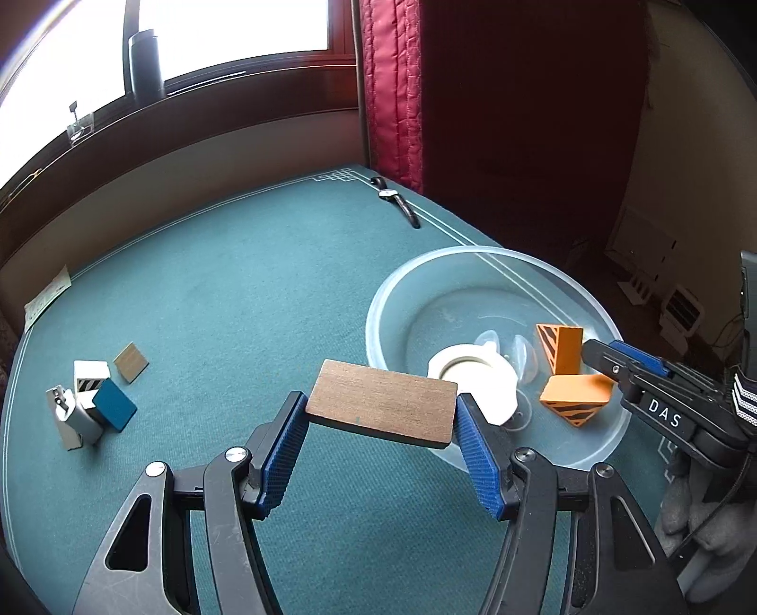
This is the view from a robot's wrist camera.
Q1. If this photo were rotated 180 degrees, would the brown wooden block at <364, 400> end up to the left or right of the small tan block at <130, 362>?
A1. Left

Q2. From which side should air be blown at the orange wooden block at <574, 398> to move it toward the photo's middle, left or right?
A2. Right

Q3. With the camera turned upside down around its lens axis, which side of the orange wooden block at <574, 398> would the brown wooden block at <364, 400> be on, right or left?
A3. Right

Q4. Suppose both were swapped for identical balls at the same spots. Which ball would appear larger, the brown wooden block at <364, 400> or the small tan block at <130, 362>?
A4. The brown wooden block

Q5. With x increasing rightward, is the step dx from the small tan block at <130, 362> to the image centre positive?
A5. Yes

Q6. If depth keying removed only the more distant of the brown wooden block at <364, 400> and the small tan block at <130, 362>, would the small tan block at <130, 362> disappear from the picture?
A6. Yes

